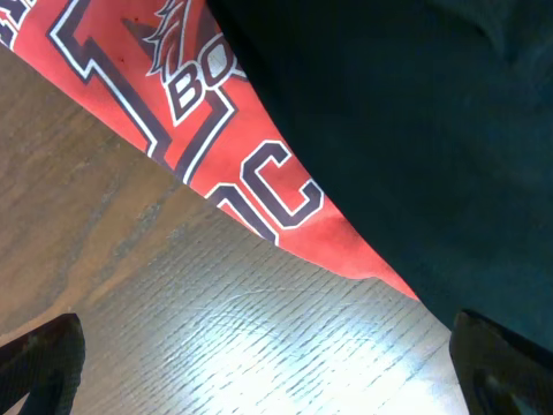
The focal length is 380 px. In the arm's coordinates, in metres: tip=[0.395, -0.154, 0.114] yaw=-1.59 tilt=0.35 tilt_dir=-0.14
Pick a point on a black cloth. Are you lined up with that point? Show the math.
Black cloth: pixel (449, 104)
Spot straight below the gripper: (255, 248)
Offset right in the picture ~ 0.103 m
Offset up in the picture ~ 0.082 m
Picture right, in the arm's axes = (cos(yaw), sin(yaw)) = (cos(-1.59), sin(-1.59)) = (-0.019, -1.000)
Picture up, in the arm's axes = (-sin(yaw), cos(yaw)) = (1.000, -0.019)
Move = offset right * picture right + offset up * picture up = 0.103 * (-0.019, -1.000) + 0.082 * (1.000, -0.019) = (0.080, -0.105) m
New position = tip + move = (0.395, -0.154) + (0.080, -0.105) = (0.475, -0.259) m
Length of the move = sqrt(0.080**2 + (-0.105)**2) = 0.132 m
Lined up (within 0.02 m)? 0.132 >= 0.02, so no
